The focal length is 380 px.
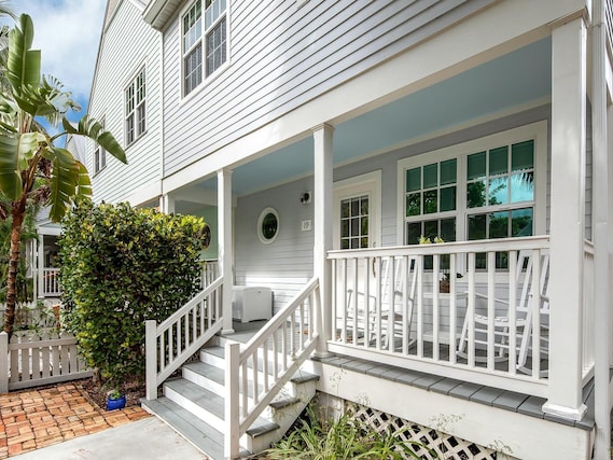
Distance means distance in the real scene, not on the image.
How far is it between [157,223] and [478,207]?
382 centimetres

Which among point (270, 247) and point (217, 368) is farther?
point (270, 247)

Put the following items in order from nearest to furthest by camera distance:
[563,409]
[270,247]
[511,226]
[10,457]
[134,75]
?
[563,409] < [10,457] < [511,226] < [270,247] < [134,75]

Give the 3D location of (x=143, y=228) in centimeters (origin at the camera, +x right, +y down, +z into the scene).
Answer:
(-203, -1, 472)

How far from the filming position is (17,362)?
4.90 m

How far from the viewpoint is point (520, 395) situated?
8.22ft

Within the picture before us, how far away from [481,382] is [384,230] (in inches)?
106

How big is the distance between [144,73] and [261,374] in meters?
7.00

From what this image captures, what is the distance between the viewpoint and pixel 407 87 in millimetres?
3056

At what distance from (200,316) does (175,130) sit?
348 centimetres

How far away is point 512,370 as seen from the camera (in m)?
2.42

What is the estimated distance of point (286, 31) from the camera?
4.30m

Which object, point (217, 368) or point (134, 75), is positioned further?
point (134, 75)

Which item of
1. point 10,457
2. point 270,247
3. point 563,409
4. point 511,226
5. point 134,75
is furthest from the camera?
point 134,75

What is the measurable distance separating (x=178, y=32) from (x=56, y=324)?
525 centimetres

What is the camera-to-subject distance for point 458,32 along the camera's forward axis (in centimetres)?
273

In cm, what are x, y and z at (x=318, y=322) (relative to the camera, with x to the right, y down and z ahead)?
(11, 89, 368)

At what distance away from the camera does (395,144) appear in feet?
16.1

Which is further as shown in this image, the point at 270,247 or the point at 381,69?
the point at 270,247

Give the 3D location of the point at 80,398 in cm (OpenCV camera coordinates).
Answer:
(-273, 203, 456)

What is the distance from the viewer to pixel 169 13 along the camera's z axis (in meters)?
6.81

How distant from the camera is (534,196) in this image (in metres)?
3.71

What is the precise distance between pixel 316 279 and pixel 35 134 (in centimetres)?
360
